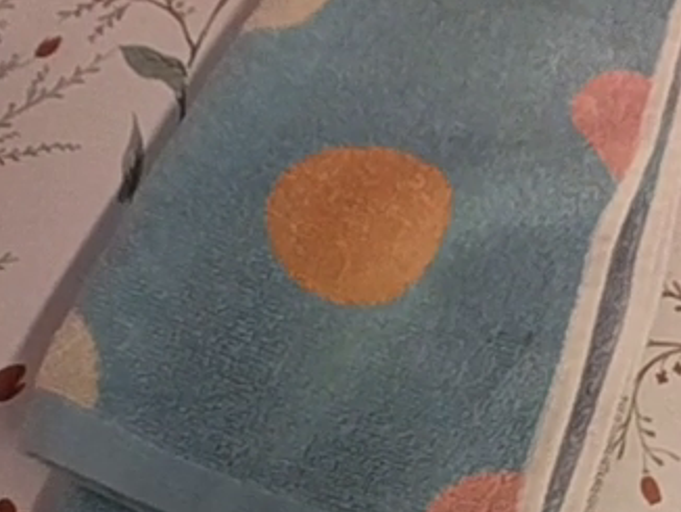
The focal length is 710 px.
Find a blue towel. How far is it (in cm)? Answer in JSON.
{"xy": [341, 364], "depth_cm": 16.7}
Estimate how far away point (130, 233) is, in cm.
16.0
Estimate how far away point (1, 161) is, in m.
0.183
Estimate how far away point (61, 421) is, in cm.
14.3
